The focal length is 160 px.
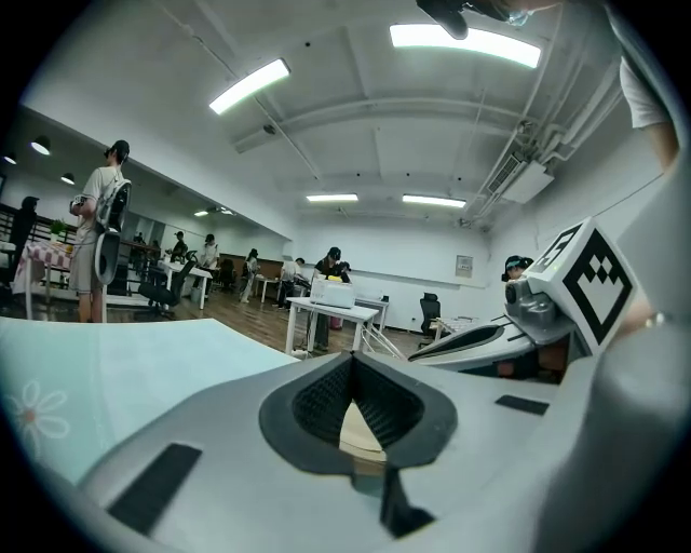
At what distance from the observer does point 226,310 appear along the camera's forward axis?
279.9 cm

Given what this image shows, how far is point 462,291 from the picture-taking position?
3.50 meters

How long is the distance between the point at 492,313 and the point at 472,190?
262.3 centimetres

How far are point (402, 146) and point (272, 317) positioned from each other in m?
4.01

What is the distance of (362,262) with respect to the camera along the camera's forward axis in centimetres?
420.8

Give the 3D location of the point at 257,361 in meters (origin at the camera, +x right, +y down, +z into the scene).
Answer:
(-0.234, 0.231, 0.366)

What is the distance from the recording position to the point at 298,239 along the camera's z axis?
188.35 inches

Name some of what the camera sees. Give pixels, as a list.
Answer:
- case (356, 435)

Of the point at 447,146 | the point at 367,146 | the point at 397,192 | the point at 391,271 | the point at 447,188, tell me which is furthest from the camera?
the point at 391,271

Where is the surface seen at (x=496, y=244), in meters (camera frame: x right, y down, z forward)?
(3.505, -0.678, 3.006)

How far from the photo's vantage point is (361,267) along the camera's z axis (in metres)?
4.21

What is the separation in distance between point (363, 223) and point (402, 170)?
177.6 cm

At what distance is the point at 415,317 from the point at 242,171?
513.1 cm

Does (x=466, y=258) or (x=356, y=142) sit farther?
(x=466, y=258)

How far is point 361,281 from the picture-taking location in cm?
420.8

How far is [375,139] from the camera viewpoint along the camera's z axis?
7.187ft

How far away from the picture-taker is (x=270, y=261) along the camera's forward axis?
4841mm

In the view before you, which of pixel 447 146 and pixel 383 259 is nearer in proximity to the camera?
pixel 447 146
